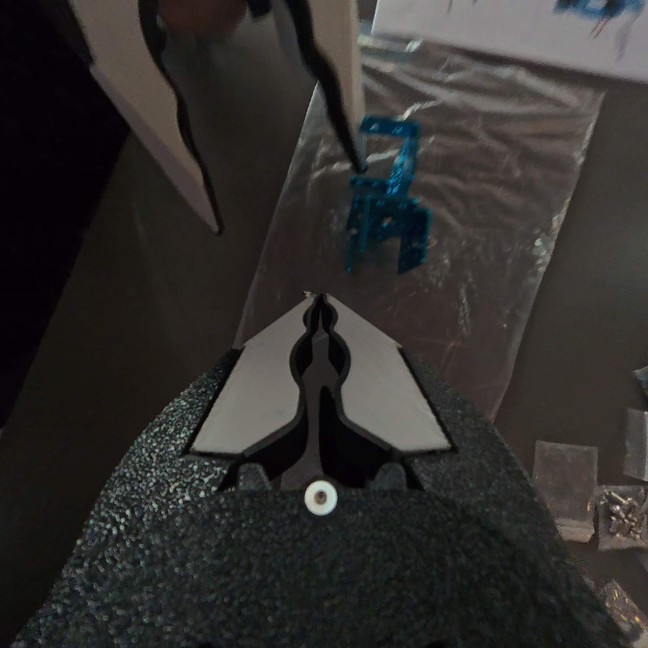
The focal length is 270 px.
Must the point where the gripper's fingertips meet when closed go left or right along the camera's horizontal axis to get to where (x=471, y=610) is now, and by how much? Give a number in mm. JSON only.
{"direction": "right", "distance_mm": 22}

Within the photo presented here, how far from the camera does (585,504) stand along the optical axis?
0.17m

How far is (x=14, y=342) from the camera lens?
17.9 centimetres

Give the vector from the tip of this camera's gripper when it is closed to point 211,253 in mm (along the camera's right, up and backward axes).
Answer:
(-74, 31, -27)

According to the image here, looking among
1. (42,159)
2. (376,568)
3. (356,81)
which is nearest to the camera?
(376,568)

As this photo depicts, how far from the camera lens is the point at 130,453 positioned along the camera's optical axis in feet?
0.21

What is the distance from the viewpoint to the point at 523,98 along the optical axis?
0.566 ft

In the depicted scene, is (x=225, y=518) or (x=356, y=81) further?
(x=356, y=81)

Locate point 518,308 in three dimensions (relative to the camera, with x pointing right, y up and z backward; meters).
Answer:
(0.124, 0.010, -0.174)

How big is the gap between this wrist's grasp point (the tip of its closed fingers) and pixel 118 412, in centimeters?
15.6

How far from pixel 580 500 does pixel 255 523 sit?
226 millimetres

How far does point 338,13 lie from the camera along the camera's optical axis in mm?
102

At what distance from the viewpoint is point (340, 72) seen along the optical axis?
11.0cm

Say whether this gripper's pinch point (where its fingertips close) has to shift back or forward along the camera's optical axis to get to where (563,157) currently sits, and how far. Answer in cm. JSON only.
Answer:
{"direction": "forward", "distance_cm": 2.0}

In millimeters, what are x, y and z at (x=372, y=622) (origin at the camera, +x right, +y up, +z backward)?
(7, -42, -38)

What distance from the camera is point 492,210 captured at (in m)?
0.17

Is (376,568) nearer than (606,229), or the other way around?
(376,568)

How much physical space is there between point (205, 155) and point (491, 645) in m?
0.23

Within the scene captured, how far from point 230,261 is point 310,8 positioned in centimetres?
12.3

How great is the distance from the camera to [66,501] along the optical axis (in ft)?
0.59

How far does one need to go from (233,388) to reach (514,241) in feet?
0.62

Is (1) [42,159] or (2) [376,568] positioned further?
(1) [42,159]

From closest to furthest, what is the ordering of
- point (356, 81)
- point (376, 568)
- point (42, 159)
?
1. point (376, 568)
2. point (356, 81)
3. point (42, 159)

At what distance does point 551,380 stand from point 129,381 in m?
0.27

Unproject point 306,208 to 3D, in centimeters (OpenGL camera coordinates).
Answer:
(-1.2, 7.6, -17.7)

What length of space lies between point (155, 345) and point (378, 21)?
0.26 meters

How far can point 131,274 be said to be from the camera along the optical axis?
0.18 m
